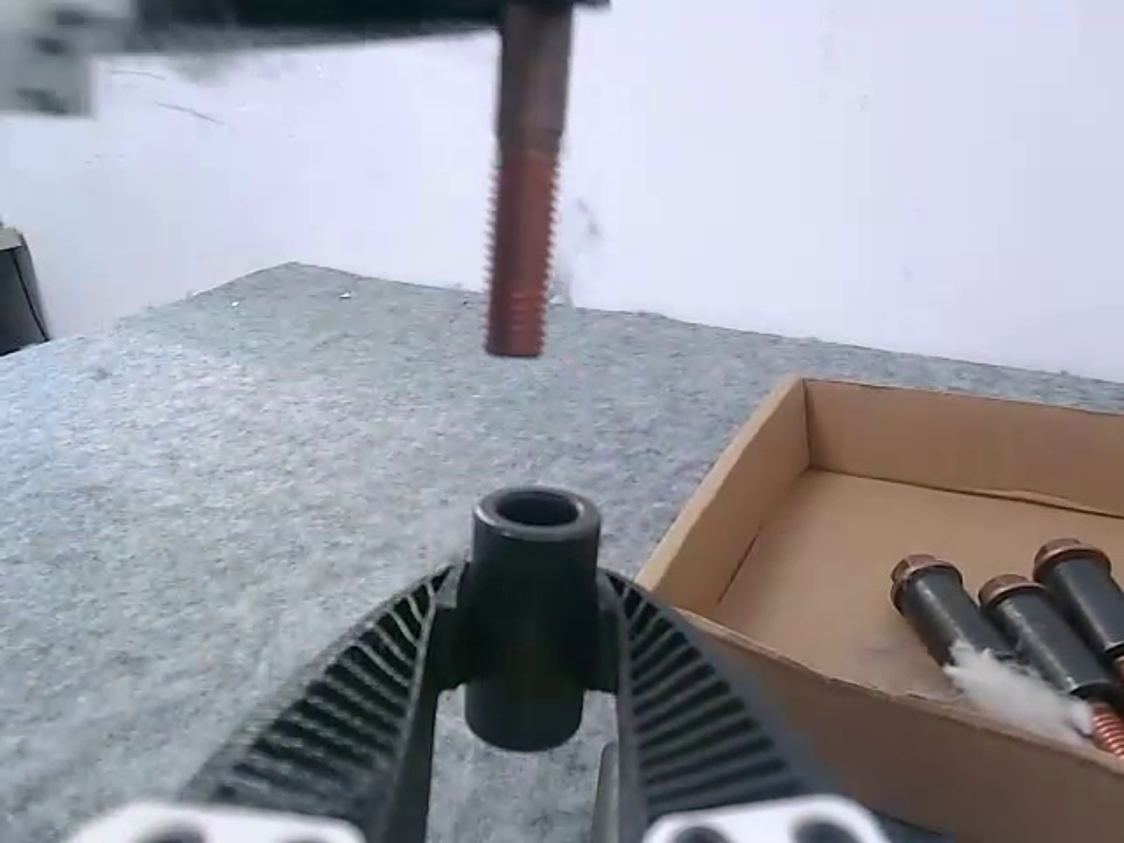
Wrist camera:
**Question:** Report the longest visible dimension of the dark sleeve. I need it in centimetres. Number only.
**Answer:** 3.9

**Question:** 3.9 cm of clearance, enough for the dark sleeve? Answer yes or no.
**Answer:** Yes

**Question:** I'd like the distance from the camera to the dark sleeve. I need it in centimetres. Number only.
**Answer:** 10.7

